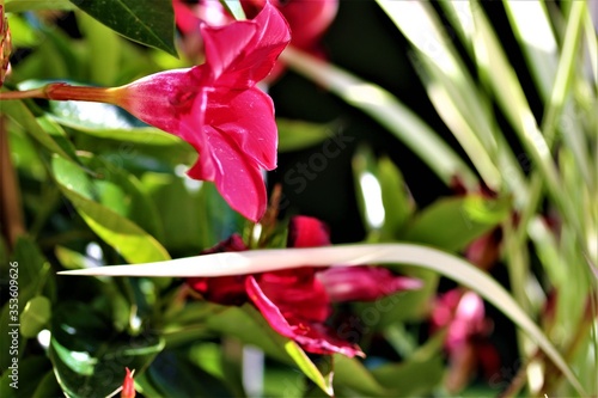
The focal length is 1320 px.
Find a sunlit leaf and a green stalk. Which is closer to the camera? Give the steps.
Sunlit leaf: pixel (354, 258), depth ≈ 33.9 cm
Green stalk: pixel (384, 115), depth ≈ 47.0 cm
Compare the depths: 33.9 < 47.0
Closer to the camera: sunlit leaf
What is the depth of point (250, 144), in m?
0.304
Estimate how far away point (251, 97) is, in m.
0.303
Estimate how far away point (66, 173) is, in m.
0.334
